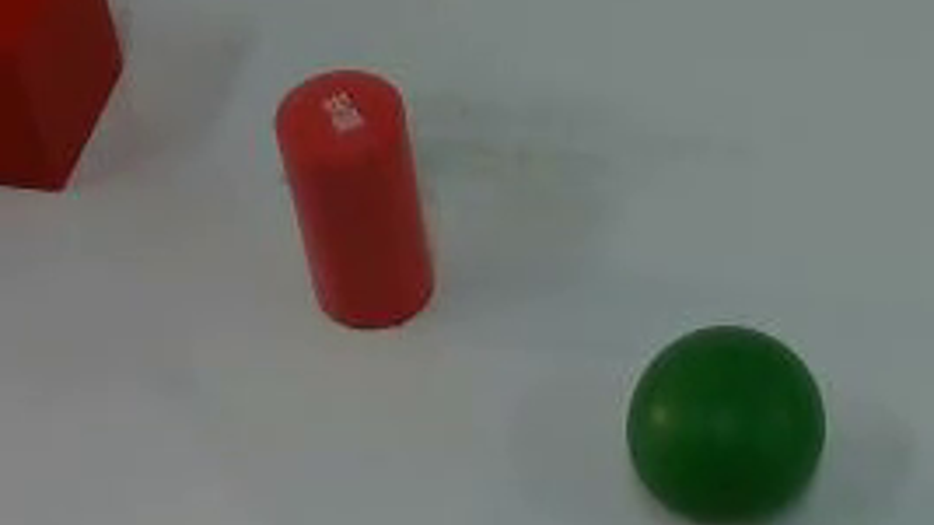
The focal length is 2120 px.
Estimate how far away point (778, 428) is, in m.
0.454
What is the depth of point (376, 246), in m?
0.491
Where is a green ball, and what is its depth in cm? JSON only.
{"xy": [725, 414], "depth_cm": 45.2}
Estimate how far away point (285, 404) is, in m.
0.496
